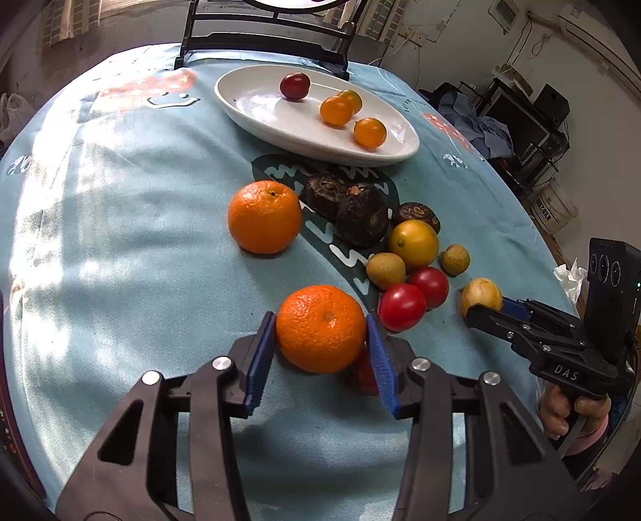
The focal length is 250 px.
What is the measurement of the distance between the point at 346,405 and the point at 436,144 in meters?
0.389

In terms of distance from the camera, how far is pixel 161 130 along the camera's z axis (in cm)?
18.4

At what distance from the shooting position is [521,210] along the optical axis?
0.386m

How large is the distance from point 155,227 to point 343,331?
0.133m

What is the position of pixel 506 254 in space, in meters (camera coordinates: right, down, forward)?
(0.241, 0.000, 0.254)

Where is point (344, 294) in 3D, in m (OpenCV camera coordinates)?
(0.011, 0.019, 0.118)

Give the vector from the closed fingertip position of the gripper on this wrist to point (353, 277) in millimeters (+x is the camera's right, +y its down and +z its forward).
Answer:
(22, -19, 36)

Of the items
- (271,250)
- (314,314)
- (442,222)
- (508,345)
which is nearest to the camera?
(314,314)

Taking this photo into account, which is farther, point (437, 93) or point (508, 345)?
point (437, 93)

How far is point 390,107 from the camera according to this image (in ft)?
1.042

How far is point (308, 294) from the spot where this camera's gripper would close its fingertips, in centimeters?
2.3

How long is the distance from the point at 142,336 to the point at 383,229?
6.79 inches

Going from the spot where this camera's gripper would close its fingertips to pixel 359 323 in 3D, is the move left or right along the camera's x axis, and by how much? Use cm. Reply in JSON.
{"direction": "right", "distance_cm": 1.8}

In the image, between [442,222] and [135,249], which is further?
[442,222]

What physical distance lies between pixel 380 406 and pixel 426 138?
0.382 metres

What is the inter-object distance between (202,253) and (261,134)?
0.113 m

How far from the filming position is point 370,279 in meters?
0.162

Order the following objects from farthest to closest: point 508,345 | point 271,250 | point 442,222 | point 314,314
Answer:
point 442,222 → point 508,345 → point 271,250 → point 314,314

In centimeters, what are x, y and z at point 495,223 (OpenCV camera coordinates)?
(25.0, -4.4, 28.6)

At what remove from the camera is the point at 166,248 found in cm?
13.2

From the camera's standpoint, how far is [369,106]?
0.330 metres

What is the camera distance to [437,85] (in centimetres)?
112.4

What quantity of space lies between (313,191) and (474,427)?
17.0 cm

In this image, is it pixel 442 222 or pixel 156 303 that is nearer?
pixel 156 303

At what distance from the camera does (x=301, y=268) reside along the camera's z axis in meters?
0.158

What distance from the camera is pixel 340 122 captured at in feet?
0.847

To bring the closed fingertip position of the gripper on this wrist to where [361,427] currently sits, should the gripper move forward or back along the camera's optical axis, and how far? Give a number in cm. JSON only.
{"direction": "back", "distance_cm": 2.0}
